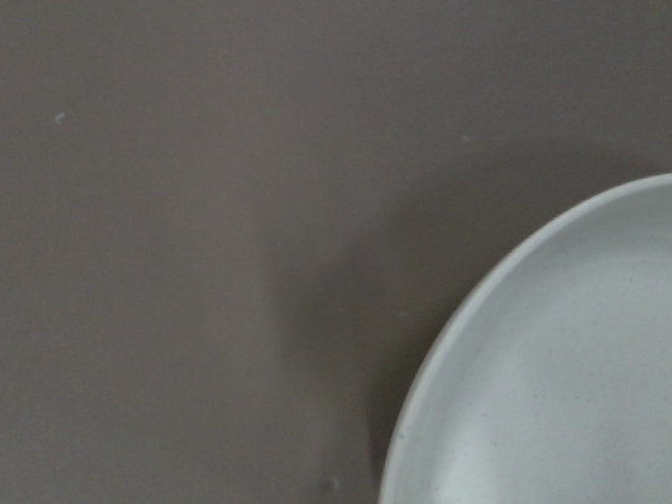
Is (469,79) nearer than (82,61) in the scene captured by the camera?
No

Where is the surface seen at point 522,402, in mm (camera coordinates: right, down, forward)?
(60, 48, 178)

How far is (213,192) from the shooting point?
0.512ft

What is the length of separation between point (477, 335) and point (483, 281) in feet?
0.06

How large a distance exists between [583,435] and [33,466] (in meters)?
0.17

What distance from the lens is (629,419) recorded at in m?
0.19

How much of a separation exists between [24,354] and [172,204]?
0.06 m

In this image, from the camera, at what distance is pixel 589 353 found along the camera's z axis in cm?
18.3

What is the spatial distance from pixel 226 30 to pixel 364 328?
9.4 centimetres

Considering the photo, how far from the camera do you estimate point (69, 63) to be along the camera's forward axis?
0.14 m

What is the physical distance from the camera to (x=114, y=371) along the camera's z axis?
154 millimetres

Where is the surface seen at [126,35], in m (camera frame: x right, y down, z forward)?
(-0.055, -0.057, 0.148)

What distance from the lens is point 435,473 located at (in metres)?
0.17

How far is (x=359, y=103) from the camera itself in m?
0.16

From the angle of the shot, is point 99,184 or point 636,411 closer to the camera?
point 99,184

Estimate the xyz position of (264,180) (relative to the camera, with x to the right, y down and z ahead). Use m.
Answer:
(-0.020, -0.020, 0.159)

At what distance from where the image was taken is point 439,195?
17.2cm

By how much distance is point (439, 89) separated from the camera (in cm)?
16.9

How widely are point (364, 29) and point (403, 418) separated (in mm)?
116

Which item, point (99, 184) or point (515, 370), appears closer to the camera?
point (99, 184)

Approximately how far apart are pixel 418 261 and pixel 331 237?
28 millimetres
